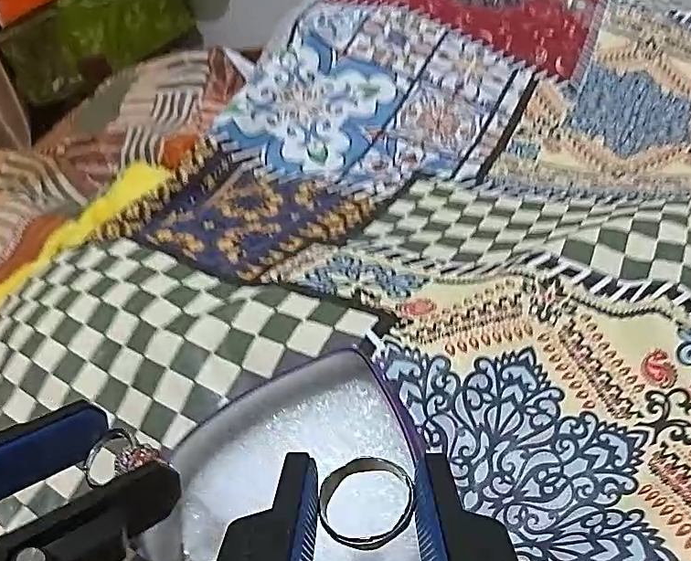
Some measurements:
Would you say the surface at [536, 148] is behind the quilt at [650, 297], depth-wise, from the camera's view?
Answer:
Yep.
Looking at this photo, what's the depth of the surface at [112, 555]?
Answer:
0.113 m.
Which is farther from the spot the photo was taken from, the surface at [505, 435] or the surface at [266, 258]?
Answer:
The surface at [266, 258].
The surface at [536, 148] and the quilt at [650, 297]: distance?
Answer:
0.206 m.
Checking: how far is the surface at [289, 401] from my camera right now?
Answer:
0.198 m.
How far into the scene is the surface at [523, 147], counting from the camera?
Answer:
0.399 m.
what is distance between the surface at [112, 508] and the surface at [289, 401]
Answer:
0.086 m.
